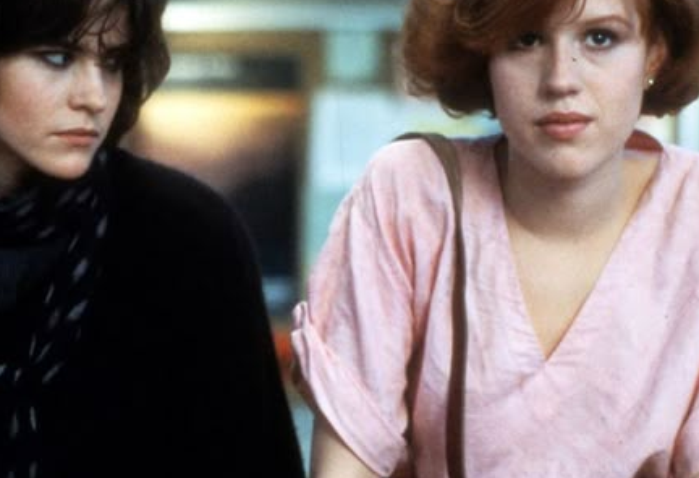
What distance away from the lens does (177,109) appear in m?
10.1

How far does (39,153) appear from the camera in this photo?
410 cm

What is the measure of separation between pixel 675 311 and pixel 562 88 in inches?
15.5

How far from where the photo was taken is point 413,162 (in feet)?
14.0

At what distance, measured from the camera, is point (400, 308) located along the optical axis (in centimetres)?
413

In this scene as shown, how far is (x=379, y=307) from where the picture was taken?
4099mm

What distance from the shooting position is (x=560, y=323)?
4.11 metres

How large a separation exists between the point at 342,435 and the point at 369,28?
5.73 metres

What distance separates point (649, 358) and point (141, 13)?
827 millimetres

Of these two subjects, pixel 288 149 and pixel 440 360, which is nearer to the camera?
pixel 440 360

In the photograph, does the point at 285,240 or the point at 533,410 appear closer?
the point at 533,410

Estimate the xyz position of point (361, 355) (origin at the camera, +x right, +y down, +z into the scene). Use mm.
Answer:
(16, 156, 4071)

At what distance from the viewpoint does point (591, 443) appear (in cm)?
399

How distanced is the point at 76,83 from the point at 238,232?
557 millimetres

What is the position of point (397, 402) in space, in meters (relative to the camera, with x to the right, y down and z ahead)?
(0.06, 0.22, 4.10)

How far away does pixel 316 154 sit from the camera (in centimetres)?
1040

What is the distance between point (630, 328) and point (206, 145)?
5.51 metres

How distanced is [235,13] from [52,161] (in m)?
4.75

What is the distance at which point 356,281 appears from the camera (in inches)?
162

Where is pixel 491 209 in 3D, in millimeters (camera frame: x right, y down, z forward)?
(195, -40, 4202)
